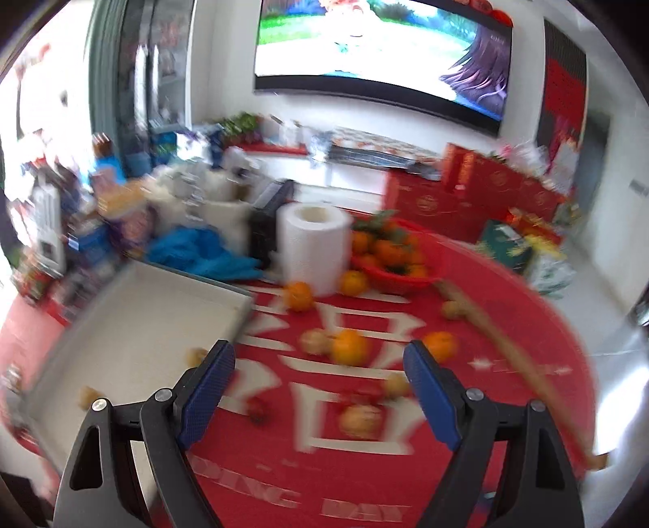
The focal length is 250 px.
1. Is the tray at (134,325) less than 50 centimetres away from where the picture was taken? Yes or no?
yes
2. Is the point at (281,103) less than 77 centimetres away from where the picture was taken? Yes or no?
no
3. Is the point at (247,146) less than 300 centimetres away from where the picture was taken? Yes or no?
yes
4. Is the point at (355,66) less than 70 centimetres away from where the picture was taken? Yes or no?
no
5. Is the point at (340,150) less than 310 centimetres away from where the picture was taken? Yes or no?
yes
